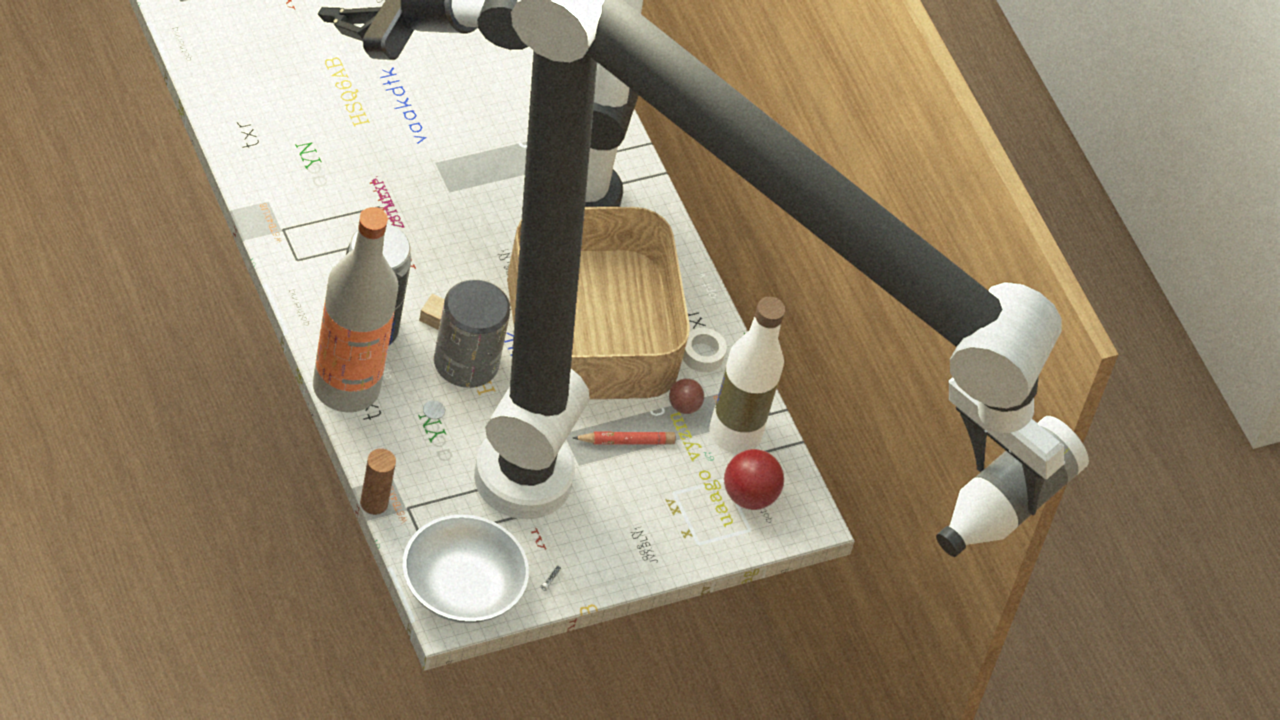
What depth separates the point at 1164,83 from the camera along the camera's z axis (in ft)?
20.17

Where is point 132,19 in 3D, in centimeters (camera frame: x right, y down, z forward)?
(-72.1, -48.4, 631.9)

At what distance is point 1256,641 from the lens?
19.591 ft

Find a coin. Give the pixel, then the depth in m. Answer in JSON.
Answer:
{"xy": [434, 409], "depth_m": 4.917}

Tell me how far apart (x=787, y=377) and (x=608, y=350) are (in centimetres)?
65.7

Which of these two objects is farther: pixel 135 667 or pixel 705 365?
pixel 135 667

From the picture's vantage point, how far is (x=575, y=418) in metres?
4.77

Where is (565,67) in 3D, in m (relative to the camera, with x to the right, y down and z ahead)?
(-0.072, -0.283, 4.302)

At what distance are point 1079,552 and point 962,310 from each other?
1.79m

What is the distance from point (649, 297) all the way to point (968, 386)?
81.6cm

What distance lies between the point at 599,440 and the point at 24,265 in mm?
1390

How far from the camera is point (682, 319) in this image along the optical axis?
4.96 m

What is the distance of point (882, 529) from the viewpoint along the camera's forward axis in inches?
214.32

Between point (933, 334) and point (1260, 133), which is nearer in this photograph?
point (933, 334)

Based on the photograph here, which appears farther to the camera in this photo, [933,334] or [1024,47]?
[1024,47]

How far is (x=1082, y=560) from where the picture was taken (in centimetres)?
600.8

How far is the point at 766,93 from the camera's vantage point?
5462mm

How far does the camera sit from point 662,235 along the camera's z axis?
503.7cm
